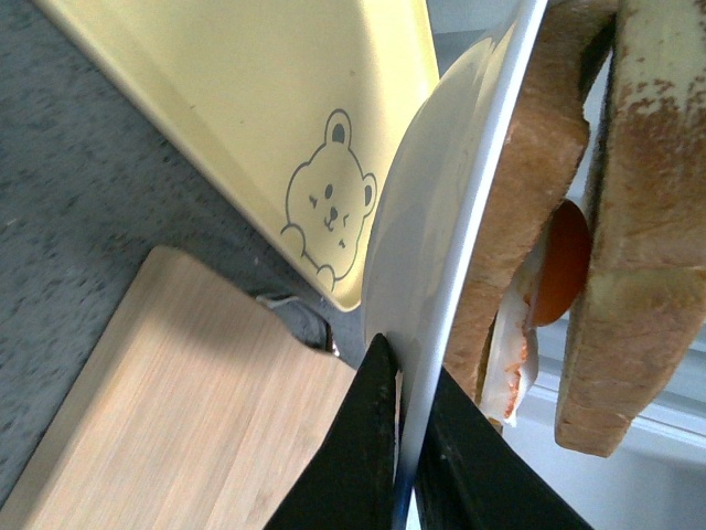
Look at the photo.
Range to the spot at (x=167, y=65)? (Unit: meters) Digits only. 0.155
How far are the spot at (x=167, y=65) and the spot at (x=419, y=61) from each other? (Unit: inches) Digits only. 10.0
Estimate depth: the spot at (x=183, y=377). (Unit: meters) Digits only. 0.176
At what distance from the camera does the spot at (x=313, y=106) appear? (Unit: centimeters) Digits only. 24.2
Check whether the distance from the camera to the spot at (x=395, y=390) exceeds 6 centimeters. yes
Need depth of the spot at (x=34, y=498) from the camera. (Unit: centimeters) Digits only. 13.4
